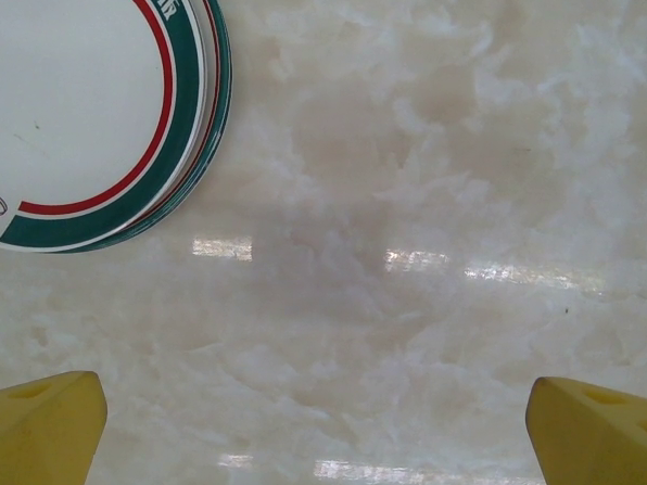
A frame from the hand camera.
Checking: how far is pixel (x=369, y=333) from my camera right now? From the lens, pixel (x=369, y=333) is about 0.269 m away.
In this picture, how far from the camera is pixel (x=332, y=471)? In this image, the depth of pixel (x=332, y=471) is roughly 0.278 m.
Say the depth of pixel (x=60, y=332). Pixel (x=60, y=332) sits 0.268 m from the camera.
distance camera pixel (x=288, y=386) The camera sees pixel (x=288, y=386) at a depth of 0.272 m.
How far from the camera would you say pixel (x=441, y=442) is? From the lens, pixel (x=441, y=442) is about 0.276 m away.
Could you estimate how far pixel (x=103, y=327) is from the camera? In camera coordinates, pixel (x=103, y=327) has a depth of 0.268 m.
